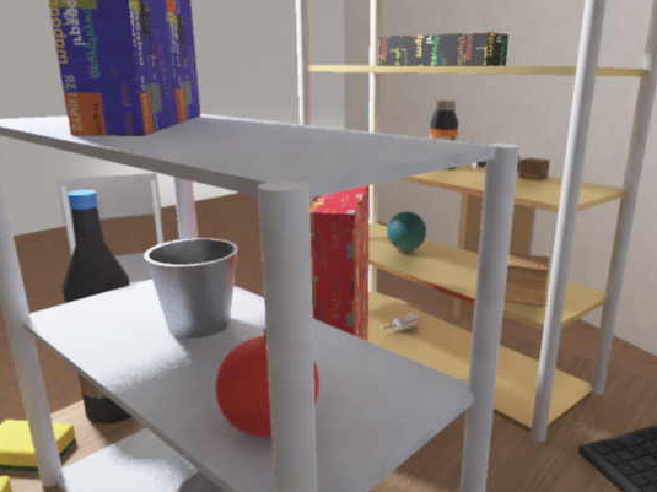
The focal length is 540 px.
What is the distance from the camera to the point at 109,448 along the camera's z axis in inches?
26.59

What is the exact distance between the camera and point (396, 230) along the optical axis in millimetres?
881

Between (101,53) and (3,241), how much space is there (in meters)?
0.251

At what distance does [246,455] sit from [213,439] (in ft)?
0.101

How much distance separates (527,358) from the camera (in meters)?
0.845

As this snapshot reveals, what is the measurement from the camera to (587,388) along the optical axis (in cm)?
75.9

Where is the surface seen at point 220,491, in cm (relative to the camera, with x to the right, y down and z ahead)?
(-11.5, 26.6, 59.2)

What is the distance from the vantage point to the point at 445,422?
0.391 m

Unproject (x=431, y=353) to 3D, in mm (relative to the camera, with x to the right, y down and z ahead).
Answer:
(170, 178, 870)

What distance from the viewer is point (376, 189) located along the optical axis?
106.1 centimetres

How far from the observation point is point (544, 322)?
0.640 metres

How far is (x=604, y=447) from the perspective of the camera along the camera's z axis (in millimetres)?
622
